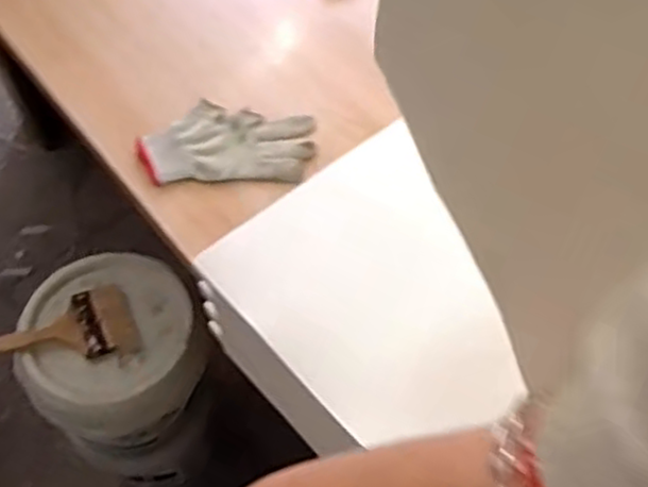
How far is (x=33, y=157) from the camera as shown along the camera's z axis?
6.050 ft

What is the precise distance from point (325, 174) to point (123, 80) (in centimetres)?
36.2

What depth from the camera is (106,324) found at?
1088 mm

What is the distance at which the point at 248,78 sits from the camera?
0.93 meters

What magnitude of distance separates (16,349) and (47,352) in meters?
0.04

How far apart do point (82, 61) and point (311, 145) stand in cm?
30.7

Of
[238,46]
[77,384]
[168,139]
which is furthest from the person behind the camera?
[77,384]

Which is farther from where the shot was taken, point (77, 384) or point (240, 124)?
point (77, 384)

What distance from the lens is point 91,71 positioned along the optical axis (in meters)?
0.92

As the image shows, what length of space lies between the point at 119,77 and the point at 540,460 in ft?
2.59

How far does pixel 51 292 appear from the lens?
1.13 m

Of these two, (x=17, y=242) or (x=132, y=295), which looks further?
(x=17, y=242)

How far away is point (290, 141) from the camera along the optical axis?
863 mm

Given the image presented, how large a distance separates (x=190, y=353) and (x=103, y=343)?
0.12 meters

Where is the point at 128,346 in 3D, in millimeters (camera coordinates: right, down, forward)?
(-275, 144, 1086)

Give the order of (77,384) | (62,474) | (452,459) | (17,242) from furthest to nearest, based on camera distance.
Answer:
(17,242), (62,474), (77,384), (452,459)

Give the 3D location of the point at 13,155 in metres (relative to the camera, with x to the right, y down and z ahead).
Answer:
(-0.740, -0.209, 1.839)

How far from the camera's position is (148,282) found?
112.7 centimetres

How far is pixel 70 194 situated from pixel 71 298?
776mm

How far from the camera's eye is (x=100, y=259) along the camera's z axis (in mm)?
1156

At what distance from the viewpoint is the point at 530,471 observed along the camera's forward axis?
0.795 feet

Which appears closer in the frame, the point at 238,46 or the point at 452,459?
the point at 452,459

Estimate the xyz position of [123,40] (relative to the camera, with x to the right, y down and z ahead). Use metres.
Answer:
(-0.243, -0.246, 0.933)
